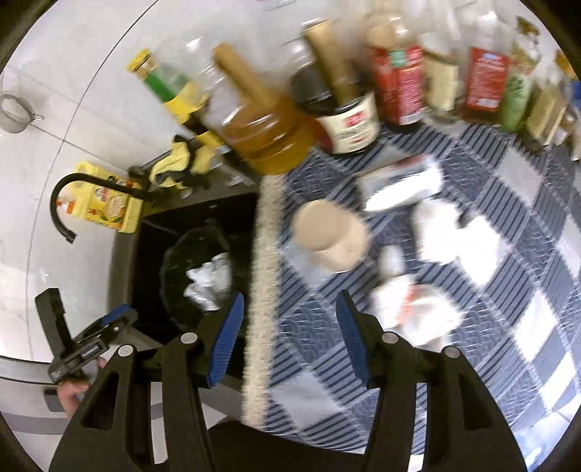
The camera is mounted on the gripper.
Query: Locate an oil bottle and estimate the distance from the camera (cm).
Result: [265, 134], 25.5 cm
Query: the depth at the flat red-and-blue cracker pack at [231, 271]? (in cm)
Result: flat red-and-blue cracker pack not visible
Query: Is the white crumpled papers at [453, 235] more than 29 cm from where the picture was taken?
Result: no
